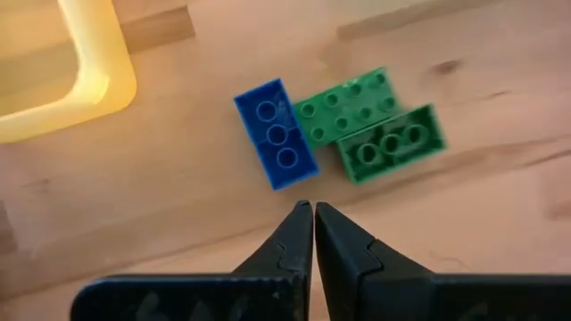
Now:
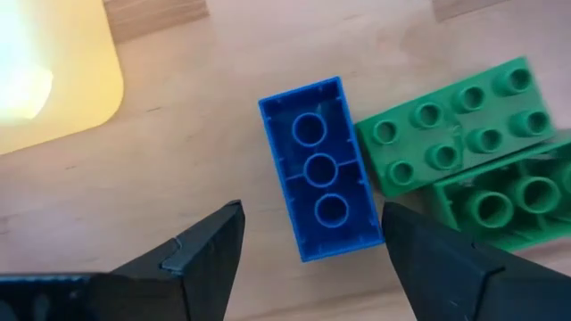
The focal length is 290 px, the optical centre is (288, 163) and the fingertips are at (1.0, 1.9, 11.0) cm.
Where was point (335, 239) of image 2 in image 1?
[291, 174]
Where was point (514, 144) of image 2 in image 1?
[378, 115]
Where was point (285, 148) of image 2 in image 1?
[253, 124]
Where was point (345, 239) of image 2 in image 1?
[297, 173]
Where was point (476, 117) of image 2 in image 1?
[357, 101]
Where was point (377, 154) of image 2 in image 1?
[304, 123]
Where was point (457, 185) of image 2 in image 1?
[350, 141]
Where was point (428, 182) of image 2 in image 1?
[333, 139]
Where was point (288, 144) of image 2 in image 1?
[255, 122]
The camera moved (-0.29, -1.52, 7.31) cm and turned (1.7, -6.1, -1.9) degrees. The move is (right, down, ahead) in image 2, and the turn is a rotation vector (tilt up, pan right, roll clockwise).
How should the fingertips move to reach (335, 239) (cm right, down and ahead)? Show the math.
Same point in image 1: (291, 174)
Lens distortion: small
Without the rotation = (291, 174) rotated by (-1.7, 6.1, 1.9) degrees = (322, 183)
Parallax in y = 183 - 239 = -56 px
Pixels from centre = 183 - 163 = 20 px
Depth = (focal length * move down - pixels from centre * move ahead) / parallax = (290 * (-1.52) - 20 * 7.31) / (-56) = (-440.8 - 146.2) / (-56) = -587 / (-56) = 10.5 cm
Right of the camera = (x - centre x) * depth / focal length = (335 - 288) * 10.5 / 290 = 1.7 cm
Down from the camera = (y - centre y) * depth / focal length = (239 - 163) * 10.5 / 290 = 2.8 cm
Offset = (right, down, depth) - fingertips = (1.7, 2.8, 10.5) - (1.0, 1.9, 11.0) = (0.7, 0.9, -0.5) cm
Would the fingertips close on that exact spot? yes
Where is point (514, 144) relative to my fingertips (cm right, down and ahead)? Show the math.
Same point in image 1: (378, 115)
Lens distortion: small
Without the rotation = (378, 115) rotated by (-1.7, 6.1, 1.9) degrees = (414, 126)
Parallax in x = 414 - 514 = -100 px
Pixels from centre = 414 - 288 = 126 px
Depth = (focal length * move right - pixels from centre * move ahead) / parallax = (290 * (-0.29) - 126 * 7.31) / (-100) = (-84.1 - 921.06) / (-100) = -1005.16 / (-100) = 10.1 cm
Right of the camera = (x - centre x) * depth / focal length = (514 - 288) * 10.1 / 290 = 7.9 cm
Down from the camera = (y - centre y) * depth / focal length = (144 - 163) * 10.1 / 290 = -0.7 cm
Offset = (right, down, depth) - fingertips = (7.9, -0.7, 10.1) - (1.0, 1.9, 11.0) = (6.9, -2.6, -0.9) cm
Would the fingertips close on that exact spot? no
